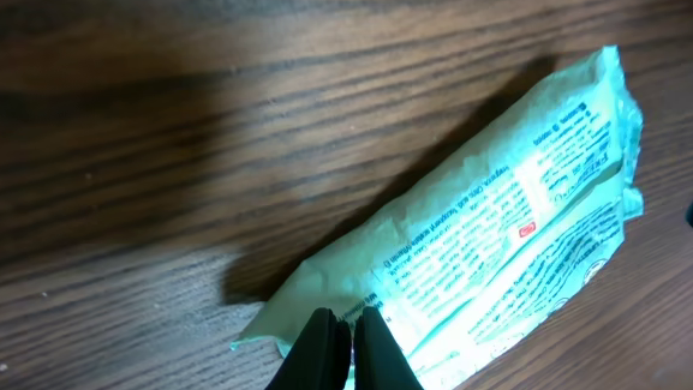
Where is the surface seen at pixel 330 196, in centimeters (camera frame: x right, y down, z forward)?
(-0.4, 0.0, 10.9)

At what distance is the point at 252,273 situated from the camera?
0.108 meters

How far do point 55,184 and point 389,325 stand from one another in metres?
0.083

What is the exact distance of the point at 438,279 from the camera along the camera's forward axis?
0.100 metres

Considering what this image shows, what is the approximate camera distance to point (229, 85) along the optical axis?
87mm

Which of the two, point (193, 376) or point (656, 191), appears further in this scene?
point (656, 191)

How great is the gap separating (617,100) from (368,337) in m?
0.089

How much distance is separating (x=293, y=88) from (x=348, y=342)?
2.45 inches

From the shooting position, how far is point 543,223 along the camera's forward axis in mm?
109

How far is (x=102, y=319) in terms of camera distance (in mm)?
96

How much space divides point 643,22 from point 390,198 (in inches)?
4.18

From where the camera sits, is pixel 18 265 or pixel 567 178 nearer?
pixel 18 265

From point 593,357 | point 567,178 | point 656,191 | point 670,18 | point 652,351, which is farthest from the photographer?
point 652,351

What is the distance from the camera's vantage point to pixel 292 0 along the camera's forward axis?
3.37 inches

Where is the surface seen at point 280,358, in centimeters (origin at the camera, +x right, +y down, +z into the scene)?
(-2.1, 5.2, 12.4)

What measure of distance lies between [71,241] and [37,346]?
29mm

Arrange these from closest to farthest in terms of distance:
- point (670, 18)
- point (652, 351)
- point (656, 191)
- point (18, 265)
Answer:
point (18, 265), point (670, 18), point (656, 191), point (652, 351)

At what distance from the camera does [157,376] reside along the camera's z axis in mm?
108

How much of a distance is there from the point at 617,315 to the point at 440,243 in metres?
0.167

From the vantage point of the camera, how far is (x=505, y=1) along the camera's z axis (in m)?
0.108

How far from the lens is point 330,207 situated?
110mm

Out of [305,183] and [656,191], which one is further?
[656,191]

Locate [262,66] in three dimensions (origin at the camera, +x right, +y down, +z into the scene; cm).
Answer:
(-1.9, -2.9, 8.8)
